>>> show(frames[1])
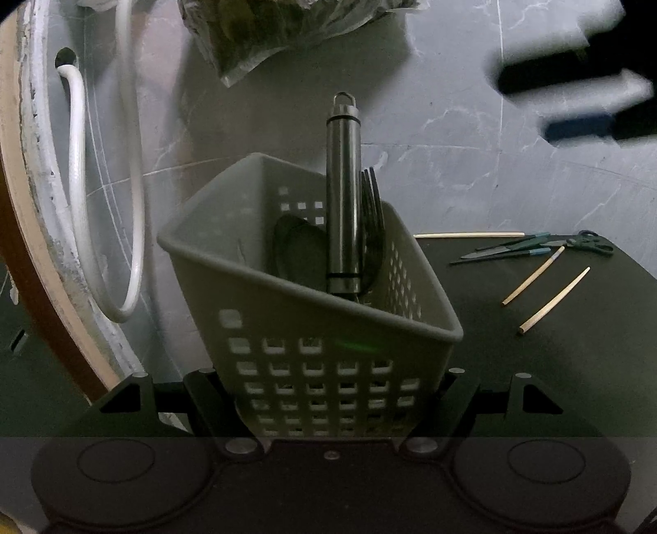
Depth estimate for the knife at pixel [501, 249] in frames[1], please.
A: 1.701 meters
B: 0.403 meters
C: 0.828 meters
B: 0.403 meters
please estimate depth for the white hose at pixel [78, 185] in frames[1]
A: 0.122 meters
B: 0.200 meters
B: 0.200 meters
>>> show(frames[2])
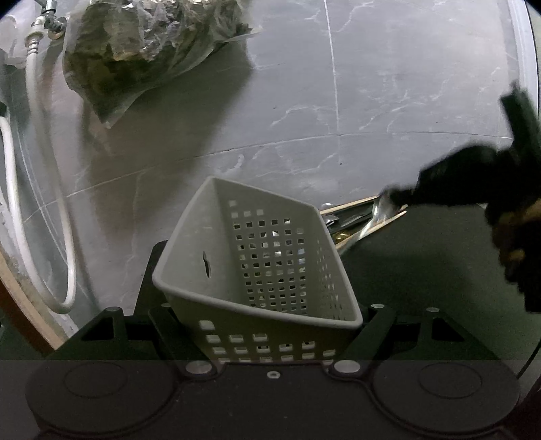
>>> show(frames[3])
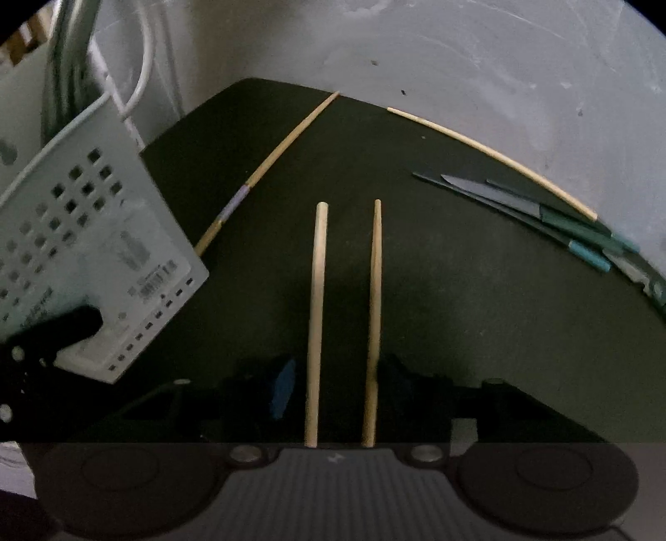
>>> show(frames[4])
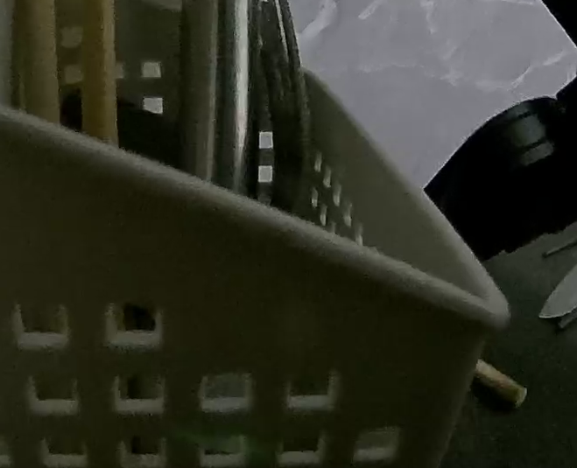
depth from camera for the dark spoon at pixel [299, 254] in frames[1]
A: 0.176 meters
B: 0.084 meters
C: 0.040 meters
A: 0.176 meters
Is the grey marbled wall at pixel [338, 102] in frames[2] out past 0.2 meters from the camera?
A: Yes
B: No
A: Yes
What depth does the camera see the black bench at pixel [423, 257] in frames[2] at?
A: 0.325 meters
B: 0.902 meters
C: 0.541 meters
A: 0.325 meters
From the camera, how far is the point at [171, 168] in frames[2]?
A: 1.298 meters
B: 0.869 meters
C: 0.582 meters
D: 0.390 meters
D: 0.390 meters
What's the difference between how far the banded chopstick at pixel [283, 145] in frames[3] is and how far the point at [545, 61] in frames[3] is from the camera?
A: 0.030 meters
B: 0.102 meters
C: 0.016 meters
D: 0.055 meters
B: 0.102 meters
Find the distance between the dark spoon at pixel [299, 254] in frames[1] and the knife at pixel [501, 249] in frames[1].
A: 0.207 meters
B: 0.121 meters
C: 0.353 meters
C: 0.353 meters
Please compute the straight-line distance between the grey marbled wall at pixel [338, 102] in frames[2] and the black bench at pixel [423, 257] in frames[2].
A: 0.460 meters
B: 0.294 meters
B: 0.294 meters
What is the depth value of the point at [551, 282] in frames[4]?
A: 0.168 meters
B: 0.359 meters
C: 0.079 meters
B: 0.359 meters
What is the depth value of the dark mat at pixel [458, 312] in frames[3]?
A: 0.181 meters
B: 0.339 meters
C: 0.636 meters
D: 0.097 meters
A: 0.181 meters
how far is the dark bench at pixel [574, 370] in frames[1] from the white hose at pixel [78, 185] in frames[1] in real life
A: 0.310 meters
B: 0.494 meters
B: 0.494 meters
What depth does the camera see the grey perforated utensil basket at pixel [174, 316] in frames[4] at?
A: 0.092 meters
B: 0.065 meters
B: 0.065 meters
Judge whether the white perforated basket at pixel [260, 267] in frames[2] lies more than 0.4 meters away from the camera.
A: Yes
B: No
B: No
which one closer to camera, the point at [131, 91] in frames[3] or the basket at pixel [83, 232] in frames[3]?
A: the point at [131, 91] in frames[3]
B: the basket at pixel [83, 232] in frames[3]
B: the basket at pixel [83, 232] in frames[3]
